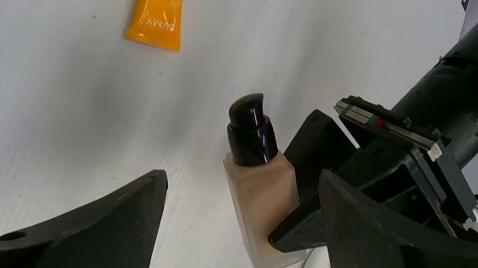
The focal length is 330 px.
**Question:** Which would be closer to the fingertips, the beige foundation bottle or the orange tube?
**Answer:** The beige foundation bottle

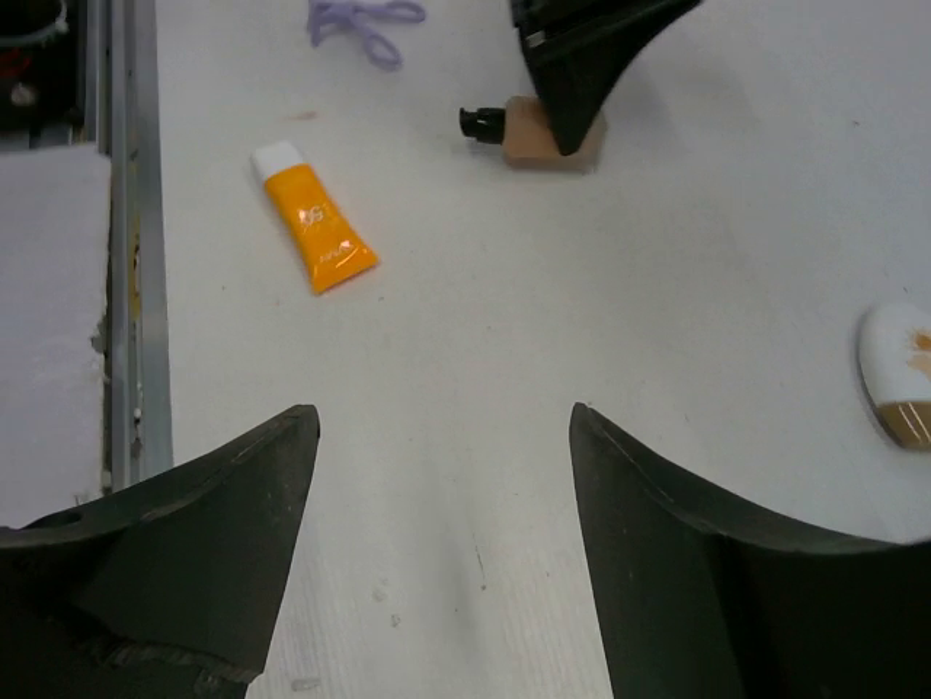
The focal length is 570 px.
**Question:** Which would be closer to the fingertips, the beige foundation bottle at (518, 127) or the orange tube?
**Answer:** The orange tube

